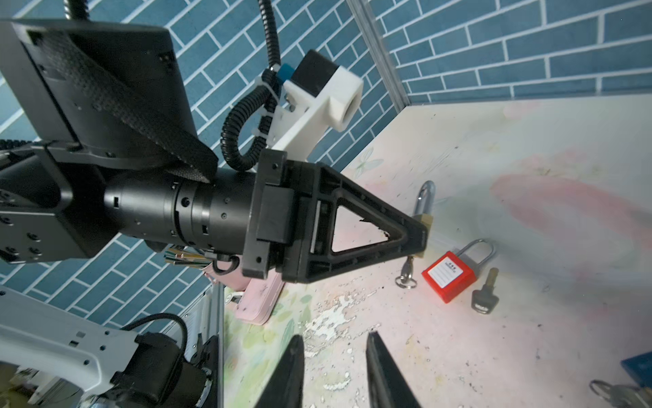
- After a quarter turn to the left, which edge would the red lock be closer to, the top or bottom?
- Top.
- Suppose the picture is rotated 270 degrees counterclockwise. Is the key at x=483, y=298 then in the bottom or top half?
- Bottom.
